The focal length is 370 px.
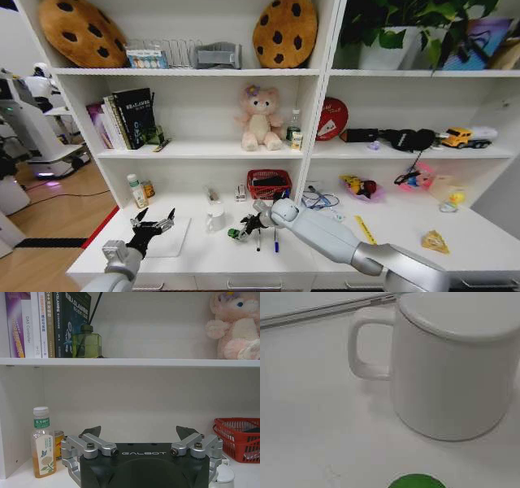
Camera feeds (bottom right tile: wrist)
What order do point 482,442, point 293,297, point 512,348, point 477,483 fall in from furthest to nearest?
point 293,297, point 482,442, point 477,483, point 512,348

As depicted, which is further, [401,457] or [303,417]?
[303,417]

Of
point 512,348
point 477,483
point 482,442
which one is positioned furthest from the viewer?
point 482,442

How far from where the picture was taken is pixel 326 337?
351mm

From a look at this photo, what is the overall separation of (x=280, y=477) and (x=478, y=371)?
147 millimetres

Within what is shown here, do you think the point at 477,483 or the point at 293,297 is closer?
the point at 477,483

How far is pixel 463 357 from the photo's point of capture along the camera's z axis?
214 mm

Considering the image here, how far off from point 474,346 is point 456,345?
1.1 cm

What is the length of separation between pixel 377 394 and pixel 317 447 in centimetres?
6.7

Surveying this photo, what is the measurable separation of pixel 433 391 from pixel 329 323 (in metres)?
0.167

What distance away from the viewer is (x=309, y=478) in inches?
9.73

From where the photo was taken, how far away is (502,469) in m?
0.250

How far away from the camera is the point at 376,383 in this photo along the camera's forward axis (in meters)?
0.310

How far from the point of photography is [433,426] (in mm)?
258

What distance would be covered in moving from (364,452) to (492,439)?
9.5 cm

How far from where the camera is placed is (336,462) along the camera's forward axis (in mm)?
256

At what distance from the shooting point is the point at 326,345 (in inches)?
13.52

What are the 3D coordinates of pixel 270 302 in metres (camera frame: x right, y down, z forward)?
(-0.116, -0.085, 0.375)

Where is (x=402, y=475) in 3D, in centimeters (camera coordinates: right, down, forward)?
(0.8, 5.8, 24.8)

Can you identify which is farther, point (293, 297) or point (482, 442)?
point (293, 297)

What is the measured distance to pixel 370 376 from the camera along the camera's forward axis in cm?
27.8

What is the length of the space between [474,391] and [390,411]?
78mm

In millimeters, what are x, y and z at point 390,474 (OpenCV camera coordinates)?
(1, 57, 249)
